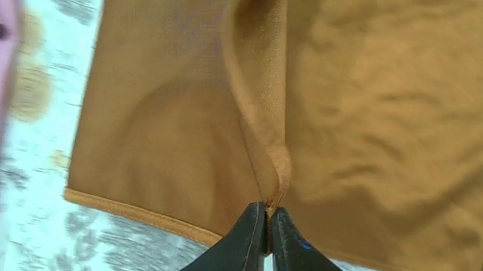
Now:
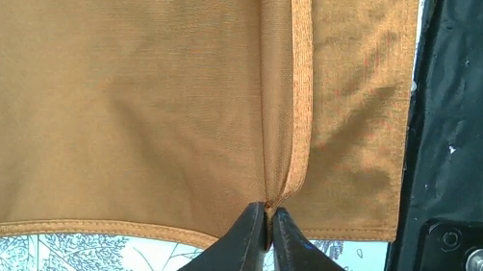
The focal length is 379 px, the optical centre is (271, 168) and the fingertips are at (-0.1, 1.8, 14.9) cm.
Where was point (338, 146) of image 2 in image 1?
[443, 204]
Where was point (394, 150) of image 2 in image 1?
out of view
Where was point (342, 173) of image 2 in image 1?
[441, 227]
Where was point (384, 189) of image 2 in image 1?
[474, 247]
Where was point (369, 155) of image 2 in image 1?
[468, 216]
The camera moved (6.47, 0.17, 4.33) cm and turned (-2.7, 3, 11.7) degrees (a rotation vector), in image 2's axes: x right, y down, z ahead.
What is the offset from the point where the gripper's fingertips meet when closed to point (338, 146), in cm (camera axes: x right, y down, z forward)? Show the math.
Same point in image 1: (443, 204)
Lens distortion: small
Corrected for the turn = (443, 204) rotated by (2.7, -3, -11.7) degrees = (421, 153)
Parallax in x = 421 - 338 = 83 px
Pixels from centre = 421 - 271 = 150 px
Depth = (focal length * move right - pixels from centre * move ahead) / parallax = (379 * 6.47 - 150 * 4.33) / 83 = (2452.13 - 649.5) / 83 = 1802.63 / 83 = 21.7 cm
Right of the camera = (x - centre x) * depth / focal length = (338 - 271) * 21.7 / 379 = 3.8 cm
Down from the camera = (y - centre y) * depth / focal length = (146 - 168) * 21.7 / 379 = -1.3 cm
From the fingertips = (right, down, depth) - fingertips = (3.8, -1.3, 21.7) - (-0.1, 1.8, 14.9) = (3.9, -3.1, 6.8) cm
Between the fingers? no
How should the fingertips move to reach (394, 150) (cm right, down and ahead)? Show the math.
Same point in image 1: out of view, so can't triangulate
Depth ~ 21.5 cm
Right of the camera = (x - centre x) * depth / focal length = (394 - 271) * 21.5 / 379 = 7.0 cm
Down from the camera = (y - centre y) * depth / focal length = (150 - 168) * 21.5 / 379 = -1.0 cm
From the fingertips = (right, down, depth) - fingertips = (7.0, -1.0, 21.5) - (-0.1, 1.8, 14.9) = (7.1, -2.8, 6.6) cm
Between the fingers? no
